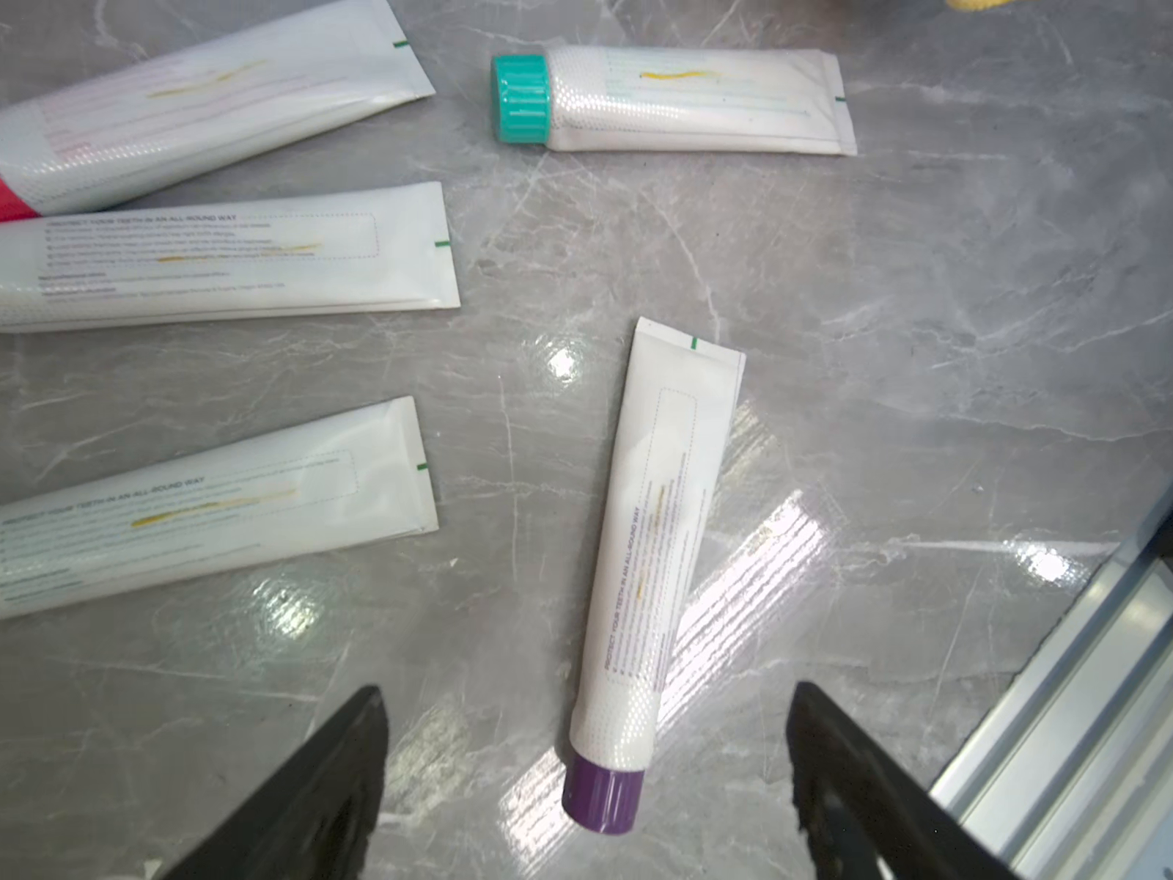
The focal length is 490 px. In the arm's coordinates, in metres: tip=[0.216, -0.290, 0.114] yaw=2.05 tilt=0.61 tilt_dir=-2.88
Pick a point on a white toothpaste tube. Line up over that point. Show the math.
White toothpaste tube: pixel (315, 487)
Spot straight below the gripper: (556, 601)
Gap right in the image ≈ -0.085 m
Gap up in the image ≈ 0.042 m
Image right, in the arm's axes = (cos(yaw), sin(yaw)) = (cos(2.05), sin(2.05)) = (-0.461, 0.887)
Image up, in the arm's axes = (-sin(yaw), cos(yaw)) = (-0.887, -0.461)
Move = gap right × image right + gap up × image up = -0.085 × (-0.461, 0.887) + 0.042 × (-0.887, -0.461) = (0.002, -0.095) m
Target = tip + move = (0.216, -0.290) + (0.002, -0.095) = (0.218, -0.385) m
Distance to move = √(0.002² + (-0.095)²) = 0.095 m
Lined up already (within 0.02 m)? 0.095 ≥ 0.02, so no
